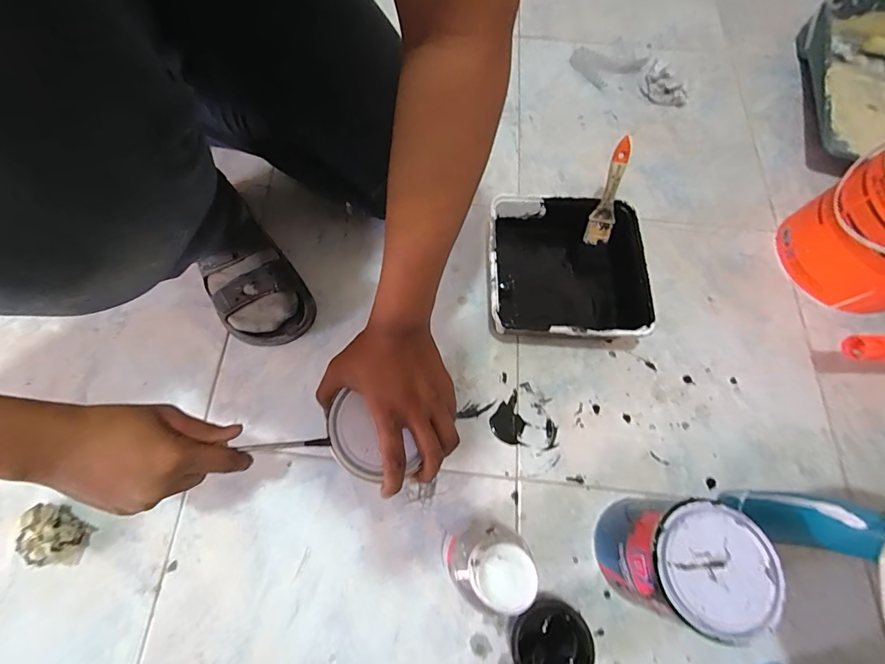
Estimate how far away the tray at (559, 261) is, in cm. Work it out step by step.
Opposite edges: (487, 269), (648, 269)
Physical size across the view ≈ 22.1 cm
Size in pixels = 648 - 487 = 161 px
Focal length ≈ 440 px
Distance = focal length × physical size / size in pixels = 440 × 22.1 / 161 = 60.4 cm
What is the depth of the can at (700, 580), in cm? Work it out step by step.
Opposite edges: (599, 516), (784, 608)
Physical size across the view ≈ 20.7 cm
Size in pixels = √((784 - 599)² + (608 - 516)²) = 207 px
Distance = focal length × physical size / size in pixels = 440 × 20.7 / 207 = 44.0 cm
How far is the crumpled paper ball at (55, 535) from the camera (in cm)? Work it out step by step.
Opposite edges: (19, 529), (96, 529)
Physical size across the view ≈ 8.6 cm
Size in pixels = 96 - 19 = 77 px
Distance = focal length × physical size / size in pixels = 440 × 8.6 / 77 = 49.1 cm
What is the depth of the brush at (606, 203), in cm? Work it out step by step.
Opposite edges: (627, 135), (594, 245)
Physical size across the view ≈ 15.6 cm
Size in pixels = √((627 - 594)² + (245 - 135)²) = 115 px
Distance = focal length × physical size / size in pixels = 440 × 15.6 / 115 = 59.7 cm
